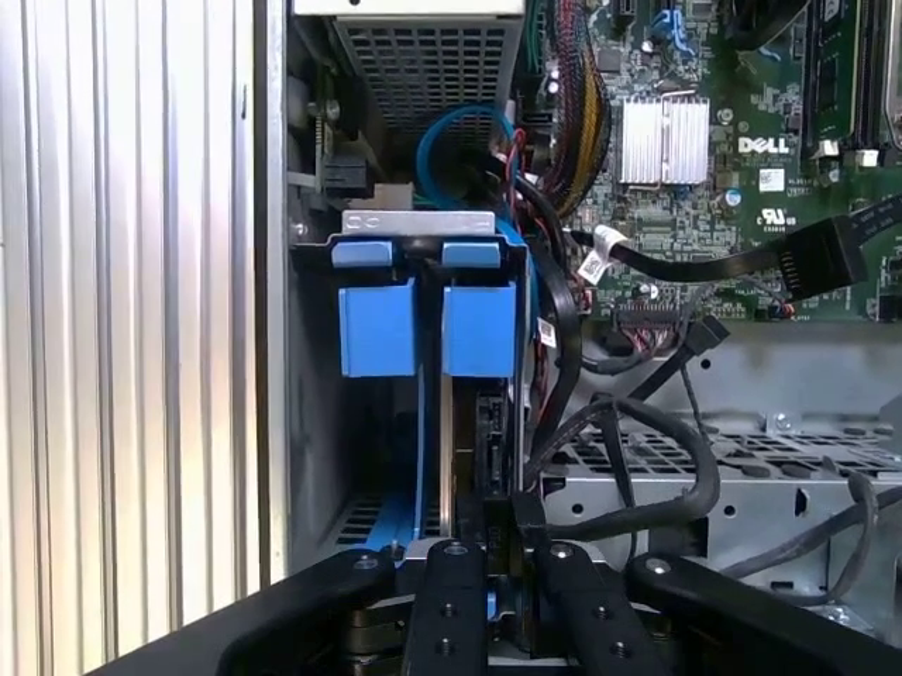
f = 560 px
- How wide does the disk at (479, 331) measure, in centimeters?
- 2 centimeters, roughly.
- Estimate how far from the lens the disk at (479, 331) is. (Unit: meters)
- Its depth is about 0.16 meters.
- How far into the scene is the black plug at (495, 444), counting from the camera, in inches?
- That's 7 inches.
